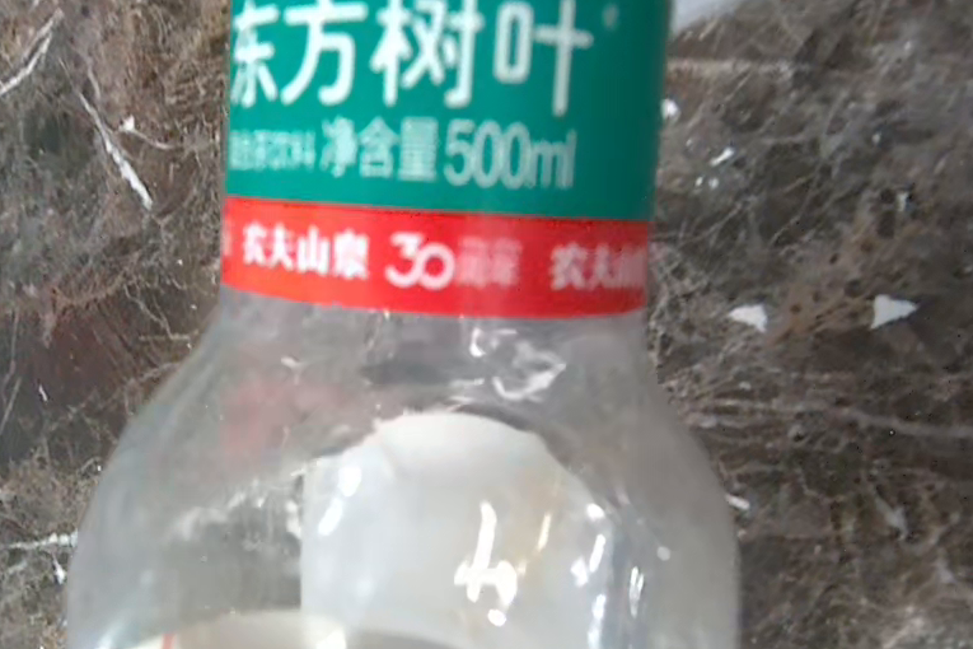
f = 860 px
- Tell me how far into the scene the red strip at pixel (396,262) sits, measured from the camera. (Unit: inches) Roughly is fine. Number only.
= 3
